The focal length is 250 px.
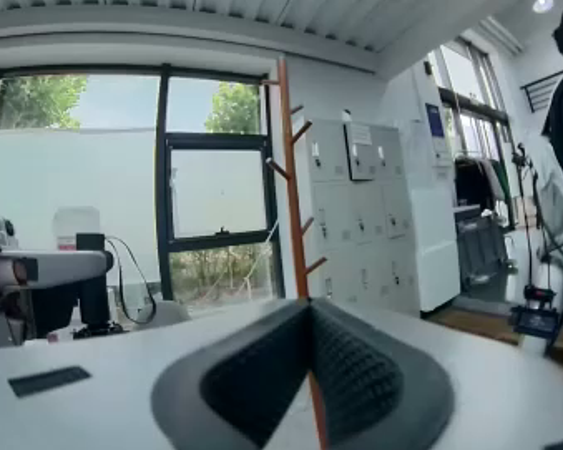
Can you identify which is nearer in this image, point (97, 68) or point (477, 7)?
point (477, 7)

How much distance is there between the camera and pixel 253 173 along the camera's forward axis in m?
2.22

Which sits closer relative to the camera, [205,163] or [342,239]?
[342,239]

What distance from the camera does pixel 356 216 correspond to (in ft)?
5.53

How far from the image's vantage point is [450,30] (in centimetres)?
144.1

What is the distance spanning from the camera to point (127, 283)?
6.106 ft

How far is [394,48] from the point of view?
79.80 inches

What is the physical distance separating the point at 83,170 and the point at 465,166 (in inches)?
165.72

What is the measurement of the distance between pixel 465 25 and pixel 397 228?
187.0 cm

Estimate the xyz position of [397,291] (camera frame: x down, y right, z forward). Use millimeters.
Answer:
(541, 880, 1835)

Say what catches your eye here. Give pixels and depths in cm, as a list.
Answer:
- coat rack [288, 180]: 72.3 cm

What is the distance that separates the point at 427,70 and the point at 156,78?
3.42 meters

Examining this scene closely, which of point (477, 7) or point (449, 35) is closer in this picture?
point (477, 7)

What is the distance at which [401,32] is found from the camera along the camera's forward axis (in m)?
1.85

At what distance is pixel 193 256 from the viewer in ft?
6.79

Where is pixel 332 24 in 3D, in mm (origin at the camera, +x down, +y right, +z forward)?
(-1830, 436, 1803)

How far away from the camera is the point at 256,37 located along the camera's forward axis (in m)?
1.75

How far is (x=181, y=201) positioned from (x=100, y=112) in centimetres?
102.3
